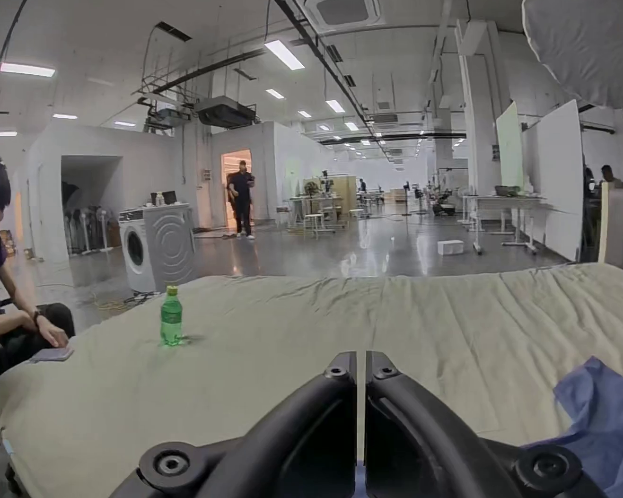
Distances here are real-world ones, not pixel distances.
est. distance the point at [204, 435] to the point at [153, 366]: 0.27 metres
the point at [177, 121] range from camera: 6.74 metres
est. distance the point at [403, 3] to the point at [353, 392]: 6.43 metres
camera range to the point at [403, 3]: 3.70 metres
